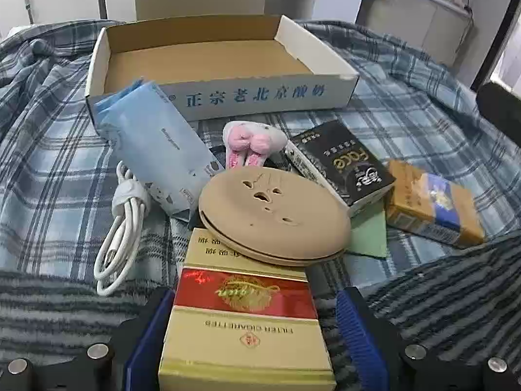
If a person carried the fluffy pink-and-white plush to the red-and-gold cigarette carton at (245, 324), would they be moving it farther from the camera or closer to the camera? Return JSON.
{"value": "closer"}

To reach where the round tan disc sits, must the fluffy pink-and-white plush move closer to the camera or farther from the camera? Return JSON.
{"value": "closer"}

Compared with 38 mm, is the round tan disc wider? Return JSON.
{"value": true}

